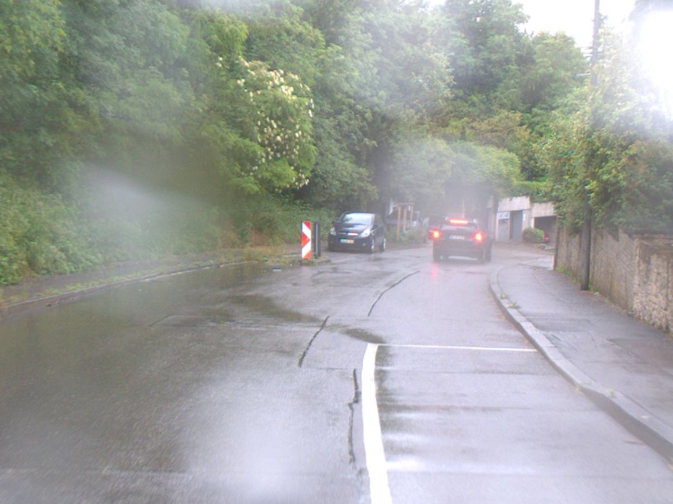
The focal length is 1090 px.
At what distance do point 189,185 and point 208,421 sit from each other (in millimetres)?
22506

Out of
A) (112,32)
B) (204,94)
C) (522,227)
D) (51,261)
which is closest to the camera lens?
(51,261)

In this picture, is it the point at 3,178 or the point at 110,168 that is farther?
the point at 110,168

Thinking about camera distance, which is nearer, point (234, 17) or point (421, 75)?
point (234, 17)

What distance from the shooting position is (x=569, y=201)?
26.3m

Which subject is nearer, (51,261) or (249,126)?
(51,261)

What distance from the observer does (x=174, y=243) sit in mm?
28730

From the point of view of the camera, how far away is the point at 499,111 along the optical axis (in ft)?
264

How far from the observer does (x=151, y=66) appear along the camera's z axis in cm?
3234

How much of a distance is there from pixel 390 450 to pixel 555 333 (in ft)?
22.5

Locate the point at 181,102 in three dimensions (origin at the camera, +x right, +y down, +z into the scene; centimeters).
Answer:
(-427, -392, 2976)

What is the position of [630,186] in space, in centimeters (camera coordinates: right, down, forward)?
(422, -90, 1599)

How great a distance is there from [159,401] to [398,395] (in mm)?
2082

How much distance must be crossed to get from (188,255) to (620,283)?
15008mm

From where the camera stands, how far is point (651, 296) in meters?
14.8

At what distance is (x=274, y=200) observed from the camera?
1749 inches

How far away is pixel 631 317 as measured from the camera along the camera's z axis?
1509 centimetres

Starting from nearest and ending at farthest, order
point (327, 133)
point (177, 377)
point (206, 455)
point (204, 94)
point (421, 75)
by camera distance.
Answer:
point (206, 455)
point (177, 377)
point (204, 94)
point (327, 133)
point (421, 75)

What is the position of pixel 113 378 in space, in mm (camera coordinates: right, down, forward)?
(-2043, 1102, 9940)

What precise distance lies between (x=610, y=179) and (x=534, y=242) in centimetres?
6407

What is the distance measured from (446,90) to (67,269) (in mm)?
56802

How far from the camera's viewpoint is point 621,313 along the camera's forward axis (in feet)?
51.5

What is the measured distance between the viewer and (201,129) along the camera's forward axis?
31372mm
